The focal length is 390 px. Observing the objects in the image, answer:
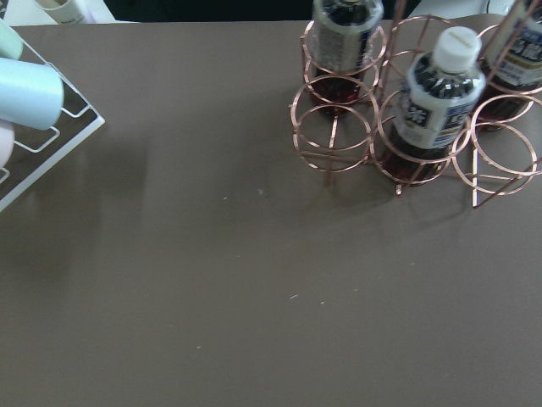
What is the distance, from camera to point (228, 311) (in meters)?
0.47

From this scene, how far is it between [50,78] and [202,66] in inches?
7.85

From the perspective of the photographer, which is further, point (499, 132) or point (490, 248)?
point (499, 132)

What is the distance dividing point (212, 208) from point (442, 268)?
0.29 meters

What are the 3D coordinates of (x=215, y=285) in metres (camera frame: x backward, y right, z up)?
(-0.475, -0.067, -0.096)

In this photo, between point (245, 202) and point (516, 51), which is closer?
point (516, 51)

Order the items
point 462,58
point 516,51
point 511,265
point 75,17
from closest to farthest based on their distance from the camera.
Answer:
1. point 462,58
2. point 516,51
3. point 511,265
4. point 75,17

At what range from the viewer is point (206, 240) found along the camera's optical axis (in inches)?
19.33

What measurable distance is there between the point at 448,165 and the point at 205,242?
31.6cm

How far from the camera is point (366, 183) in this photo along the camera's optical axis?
1.615 feet

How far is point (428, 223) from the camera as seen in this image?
47.2 cm

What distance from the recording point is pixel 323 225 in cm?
48.3

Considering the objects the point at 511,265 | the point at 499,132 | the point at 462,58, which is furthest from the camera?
the point at 499,132

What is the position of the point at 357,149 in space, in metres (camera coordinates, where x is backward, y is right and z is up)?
(-0.506, 0.111, 0.072)

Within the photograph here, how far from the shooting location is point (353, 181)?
495 mm

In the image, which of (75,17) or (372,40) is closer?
(372,40)

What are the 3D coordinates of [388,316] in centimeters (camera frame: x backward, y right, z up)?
(-44.7, 13.3, -12.6)

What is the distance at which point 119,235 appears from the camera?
1.651 ft

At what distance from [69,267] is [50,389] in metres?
0.14

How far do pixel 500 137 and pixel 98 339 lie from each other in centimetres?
55.1

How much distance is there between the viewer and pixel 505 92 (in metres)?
0.41

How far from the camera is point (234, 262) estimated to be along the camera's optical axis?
0.48 m

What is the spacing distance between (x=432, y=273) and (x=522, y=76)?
0.740 feet
